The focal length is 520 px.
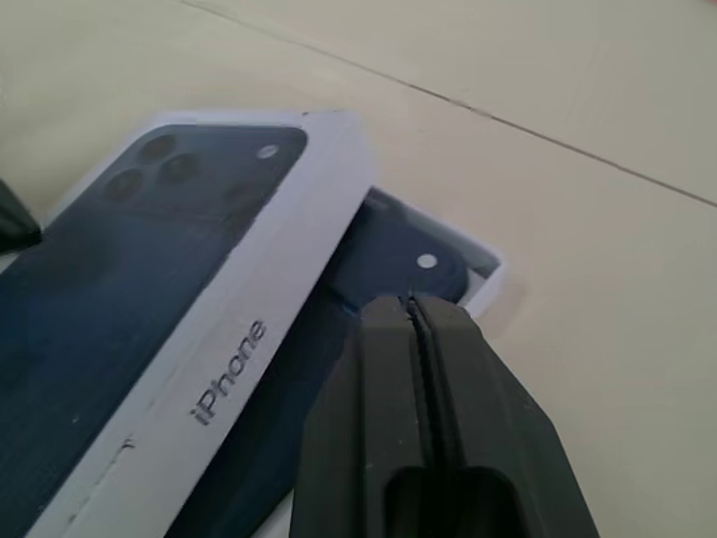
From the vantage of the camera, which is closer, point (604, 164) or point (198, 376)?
point (198, 376)

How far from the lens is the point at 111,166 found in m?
0.185

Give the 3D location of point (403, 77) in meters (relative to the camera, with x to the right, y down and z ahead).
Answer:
(0.023, -0.099, 0.268)

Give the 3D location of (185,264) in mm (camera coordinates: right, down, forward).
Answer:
(-44, -1, 132)

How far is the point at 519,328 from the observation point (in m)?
0.164

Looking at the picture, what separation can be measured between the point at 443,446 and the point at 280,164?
0.114m

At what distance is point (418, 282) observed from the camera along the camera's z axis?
0.518ft

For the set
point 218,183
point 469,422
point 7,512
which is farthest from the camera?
point 218,183

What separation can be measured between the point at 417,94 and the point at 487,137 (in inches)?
1.87

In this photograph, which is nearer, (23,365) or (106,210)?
(23,365)

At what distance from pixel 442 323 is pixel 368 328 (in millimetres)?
11

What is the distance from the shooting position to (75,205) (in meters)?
0.174

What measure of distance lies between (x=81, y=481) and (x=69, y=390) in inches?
0.93

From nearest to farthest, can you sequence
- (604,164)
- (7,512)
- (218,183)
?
(7,512) < (218,183) < (604,164)

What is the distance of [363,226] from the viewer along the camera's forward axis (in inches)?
6.83

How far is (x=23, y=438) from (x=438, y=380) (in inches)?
3.68

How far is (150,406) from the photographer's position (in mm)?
106

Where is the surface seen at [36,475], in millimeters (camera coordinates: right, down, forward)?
(-64, 41, 102)

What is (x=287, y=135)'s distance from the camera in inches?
6.54

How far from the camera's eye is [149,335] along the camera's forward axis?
4.67 inches

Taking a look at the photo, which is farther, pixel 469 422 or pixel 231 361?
pixel 231 361

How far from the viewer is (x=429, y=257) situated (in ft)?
0.541
